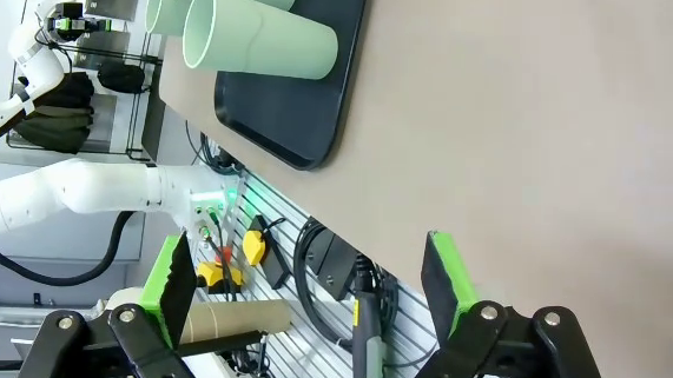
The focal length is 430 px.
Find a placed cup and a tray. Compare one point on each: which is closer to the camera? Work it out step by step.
Placed cup: pixel (233, 33), depth ≈ 39.8 cm
Tray: pixel (291, 117), depth ≈ 54.6 cm
Comparison: 39.8 < 54.6
Closer to the camera: placed cup
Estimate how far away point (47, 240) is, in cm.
371.3
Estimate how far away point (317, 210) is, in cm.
48.8
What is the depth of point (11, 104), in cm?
85.3
